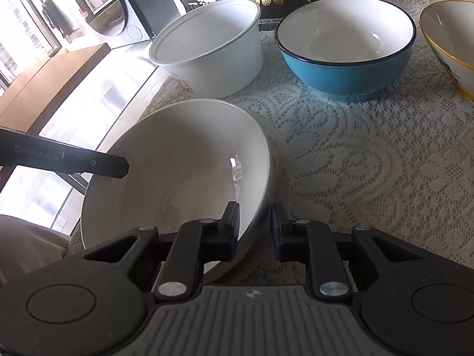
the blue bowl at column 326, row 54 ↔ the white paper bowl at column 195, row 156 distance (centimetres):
18
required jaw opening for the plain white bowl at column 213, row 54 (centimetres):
11
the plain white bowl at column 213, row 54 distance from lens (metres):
0.27
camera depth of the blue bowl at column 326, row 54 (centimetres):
29
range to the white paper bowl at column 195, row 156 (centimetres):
21
